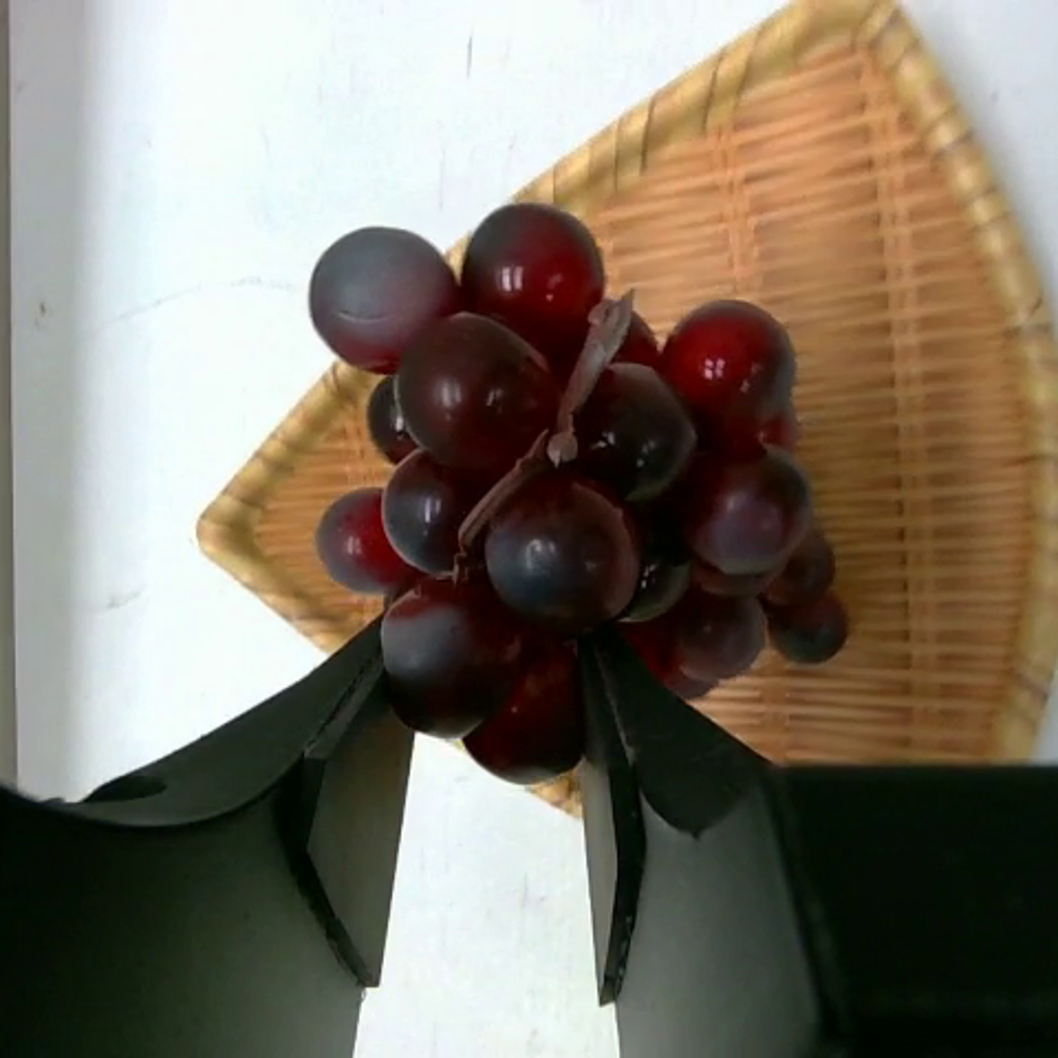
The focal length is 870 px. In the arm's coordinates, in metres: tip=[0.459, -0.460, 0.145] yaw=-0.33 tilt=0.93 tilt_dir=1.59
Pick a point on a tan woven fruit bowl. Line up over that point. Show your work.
Tan woven fruit bowl: pixel (803, 177)
Where the gripper would land: (681, 583)
Gap right in the picture: about 0.040 m
Gap up in the picture: about 0.103 m
Picture right, in the arm's axes = (cos(yaw), sin(yaw)) = (cos(-0.33), sin(-0.33)) = (0.946, -0.324)
Picture up, in the arm's axes = (-sin(yaw), cos(yaw)) = (0.324, 0.946)
Move = gap right * picture right + gap up * picture up = 0.040 * (0.946, -0.324) + 0.103 * (0.324, 0.946) = (0.071, 0.084) m
Target = tip + move = (0.459, -0.460) + (0.071, 0.084) = (0.530, -0.376) m
Distance to move = sqrt(0.071^2 + 0.084^2) = 0.110 m
Lined up already (within 0.02 m)? 0.110 >= 0.02, so no
